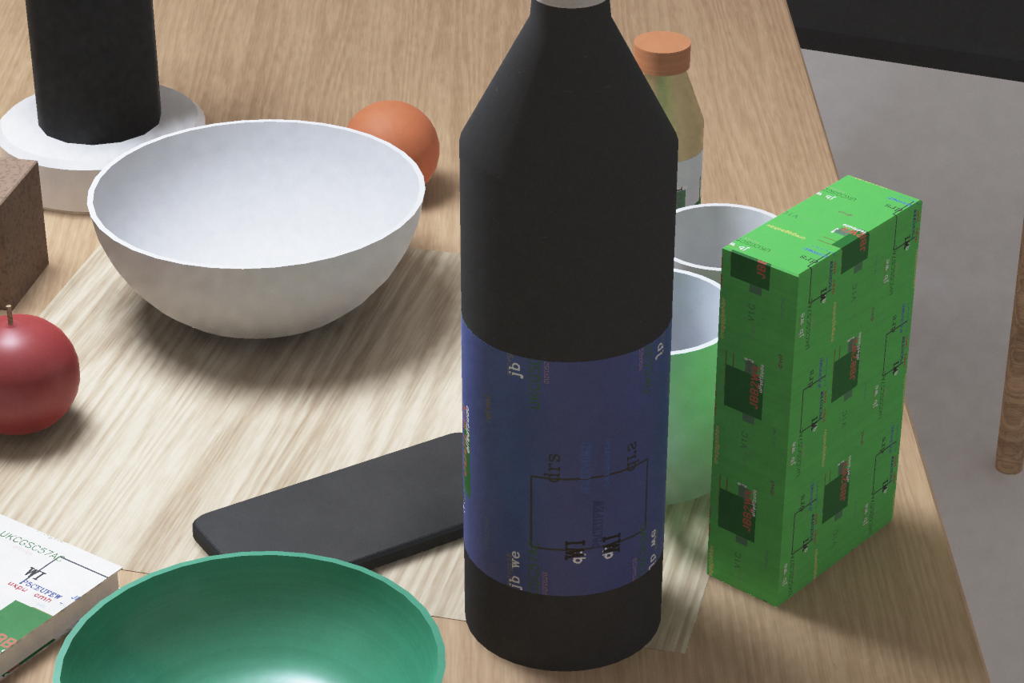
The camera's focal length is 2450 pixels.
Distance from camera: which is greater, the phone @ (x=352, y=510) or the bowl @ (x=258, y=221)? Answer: The bowl.
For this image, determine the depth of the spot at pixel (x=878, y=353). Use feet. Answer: 4 feet.
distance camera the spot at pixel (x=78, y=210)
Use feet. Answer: 5 feet.
